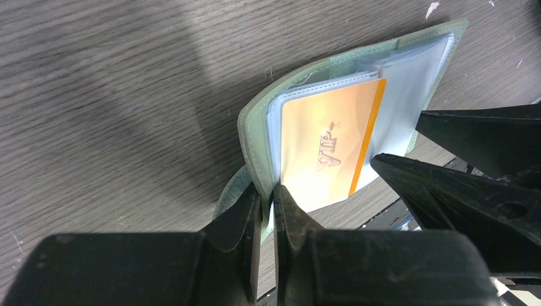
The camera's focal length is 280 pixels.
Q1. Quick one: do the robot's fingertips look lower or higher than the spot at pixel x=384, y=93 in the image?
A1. Lower

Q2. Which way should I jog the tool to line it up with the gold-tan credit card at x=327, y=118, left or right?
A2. Right

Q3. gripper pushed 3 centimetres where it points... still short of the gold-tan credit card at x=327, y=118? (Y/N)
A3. N

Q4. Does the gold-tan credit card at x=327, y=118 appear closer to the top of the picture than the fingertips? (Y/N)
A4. Y

